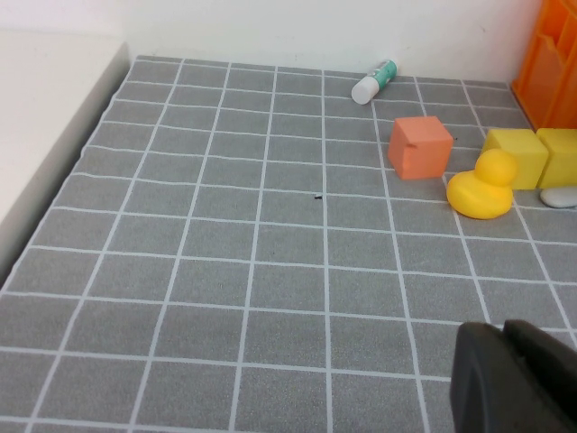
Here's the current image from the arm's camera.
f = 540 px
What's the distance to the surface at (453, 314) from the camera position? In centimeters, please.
approx. 36.5 centimeters
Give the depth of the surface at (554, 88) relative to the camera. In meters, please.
approx. 0.528 meters
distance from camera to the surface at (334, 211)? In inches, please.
approx. 17.4 inches
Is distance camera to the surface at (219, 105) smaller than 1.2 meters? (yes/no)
yes
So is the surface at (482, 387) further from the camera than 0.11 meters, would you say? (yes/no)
no
